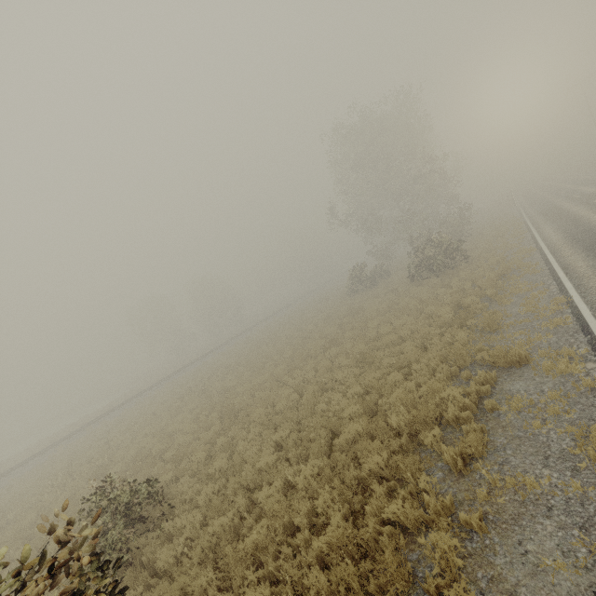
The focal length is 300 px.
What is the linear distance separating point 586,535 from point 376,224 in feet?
105

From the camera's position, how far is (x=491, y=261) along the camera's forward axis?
17.4 metres

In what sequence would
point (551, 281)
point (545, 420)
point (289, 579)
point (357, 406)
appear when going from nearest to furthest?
point (289, 579) < point (545, 420) < point (357, 406) < point (551, 281)

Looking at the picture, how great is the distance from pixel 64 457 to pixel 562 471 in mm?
28568

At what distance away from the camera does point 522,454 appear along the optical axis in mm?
5312

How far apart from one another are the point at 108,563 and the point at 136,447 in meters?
13.4

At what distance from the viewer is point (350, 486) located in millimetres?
6219

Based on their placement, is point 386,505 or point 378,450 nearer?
point 386,505

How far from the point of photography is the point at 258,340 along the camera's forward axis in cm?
3162

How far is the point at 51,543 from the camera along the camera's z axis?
991 cm

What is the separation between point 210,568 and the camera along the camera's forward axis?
5.62 m

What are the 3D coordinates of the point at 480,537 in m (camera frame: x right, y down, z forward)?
(2.68, 3.52, 4.37)

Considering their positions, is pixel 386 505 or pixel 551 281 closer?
pixel 386 505

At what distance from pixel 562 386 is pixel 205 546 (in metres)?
8.41

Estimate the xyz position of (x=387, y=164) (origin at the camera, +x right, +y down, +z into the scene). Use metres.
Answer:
(9.18, -13.65, 30.44)

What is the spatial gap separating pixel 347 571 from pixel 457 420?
13.0 ft

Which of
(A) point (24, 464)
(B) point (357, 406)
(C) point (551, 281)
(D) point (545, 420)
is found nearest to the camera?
(D) point (545, 420)

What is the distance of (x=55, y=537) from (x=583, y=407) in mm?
8560

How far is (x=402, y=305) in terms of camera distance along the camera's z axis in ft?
58.8

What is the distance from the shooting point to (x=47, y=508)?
1258 cm

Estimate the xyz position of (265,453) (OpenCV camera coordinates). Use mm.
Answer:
(-987, 4793, 9156)

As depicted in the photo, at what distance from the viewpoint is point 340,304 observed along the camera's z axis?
1184 inches
